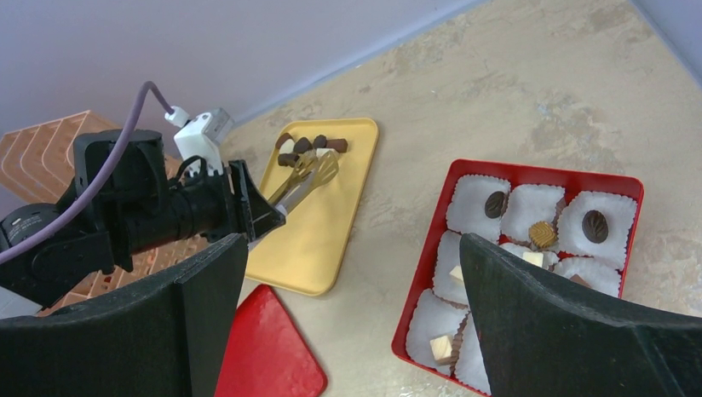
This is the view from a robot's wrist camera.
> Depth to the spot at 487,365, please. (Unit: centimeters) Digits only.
11.9
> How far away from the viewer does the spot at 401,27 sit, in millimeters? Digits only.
695
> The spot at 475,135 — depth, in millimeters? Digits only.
531
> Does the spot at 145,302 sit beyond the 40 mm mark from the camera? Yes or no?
Yes
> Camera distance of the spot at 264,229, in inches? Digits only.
18.9
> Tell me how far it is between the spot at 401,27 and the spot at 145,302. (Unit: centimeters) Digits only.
71.8
